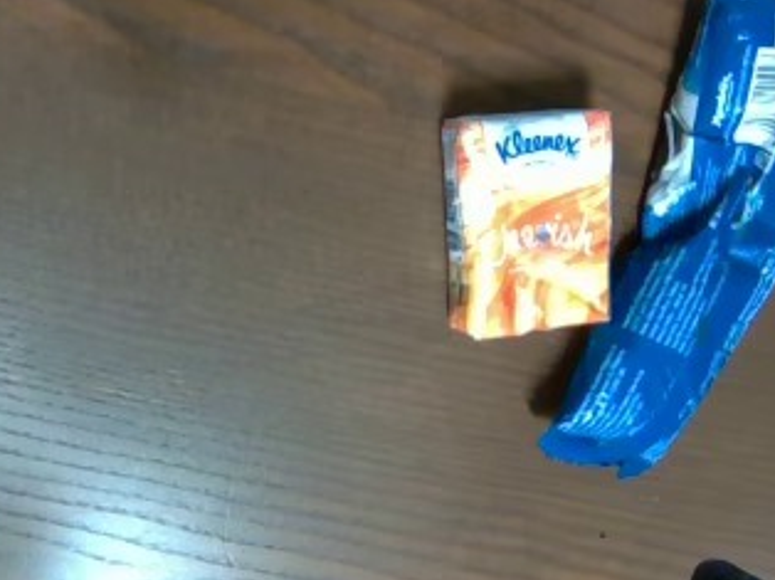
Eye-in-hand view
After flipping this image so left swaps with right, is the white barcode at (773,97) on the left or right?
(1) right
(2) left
2
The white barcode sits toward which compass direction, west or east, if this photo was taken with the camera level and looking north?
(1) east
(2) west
1
